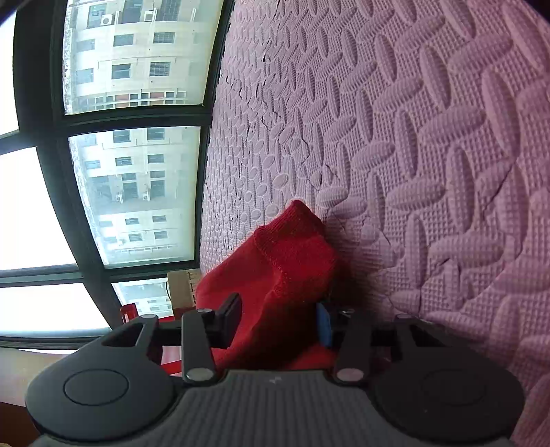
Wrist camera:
Give the depth of the spot at pixel x=178, y=32 relative to the camera. Give it in meters. Digits only.

0.407

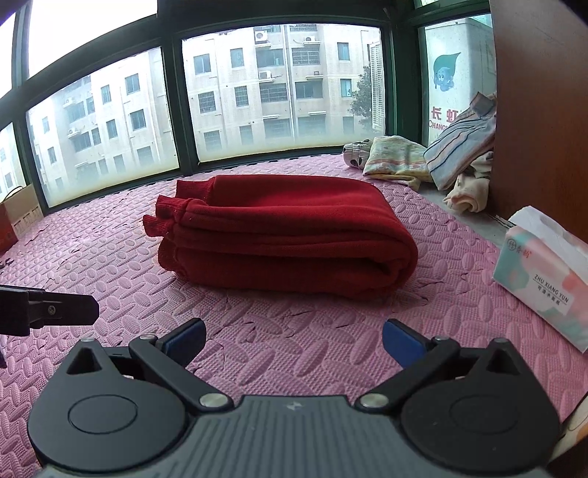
Give the depth of the spot at pixel x=351, y=413 relative to the camera. Give it in meters. Digits only.

0.052

